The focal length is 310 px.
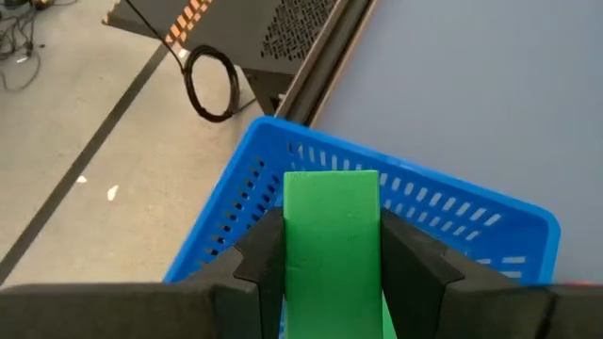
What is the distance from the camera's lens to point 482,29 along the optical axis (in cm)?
22.8

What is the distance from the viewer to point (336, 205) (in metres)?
0.094

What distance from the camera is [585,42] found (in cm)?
21.1

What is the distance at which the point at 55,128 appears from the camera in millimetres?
1411

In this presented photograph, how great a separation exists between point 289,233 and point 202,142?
1.219 m

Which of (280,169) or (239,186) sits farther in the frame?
(280,169)

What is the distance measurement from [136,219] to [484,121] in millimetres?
1238

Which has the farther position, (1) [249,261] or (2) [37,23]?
(2) [37,23]

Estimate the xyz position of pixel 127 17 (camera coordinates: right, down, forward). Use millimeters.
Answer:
(-945, -832, 1618)

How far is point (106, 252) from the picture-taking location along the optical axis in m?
1.123

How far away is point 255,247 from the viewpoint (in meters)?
0.075

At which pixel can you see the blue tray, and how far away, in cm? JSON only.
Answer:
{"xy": [415, 196], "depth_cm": 15.9}

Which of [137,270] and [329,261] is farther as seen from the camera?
[137,270]

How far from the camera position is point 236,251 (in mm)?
73

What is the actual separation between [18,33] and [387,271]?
2.469 m

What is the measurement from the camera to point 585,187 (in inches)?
6.99

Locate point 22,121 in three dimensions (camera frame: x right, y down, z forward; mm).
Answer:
(-1364, -245, 1461)

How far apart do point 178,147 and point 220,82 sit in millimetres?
330

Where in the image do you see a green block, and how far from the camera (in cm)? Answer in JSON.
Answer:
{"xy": [332, 221], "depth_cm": 9.4}
